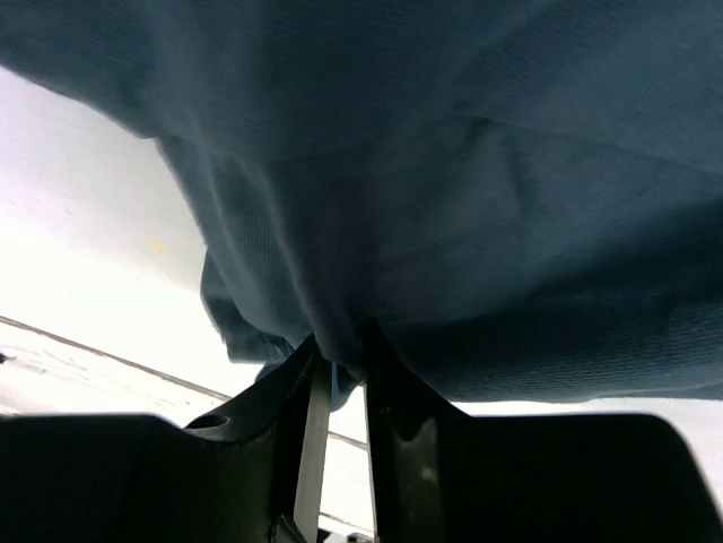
the shirt located at [475, 181] range from camera (millimetres): 93
distance between the spot at pixel [79, 201] and the shirt located at [475, 181] (millimetres): 117
camera-to-spot at pixel [526, 122] distance (millimetres): 78
camera depth of the spot at pixel [495, 385] (millimetres): 126
depth to the spot at pixel [555, 26] (millimetres): 62
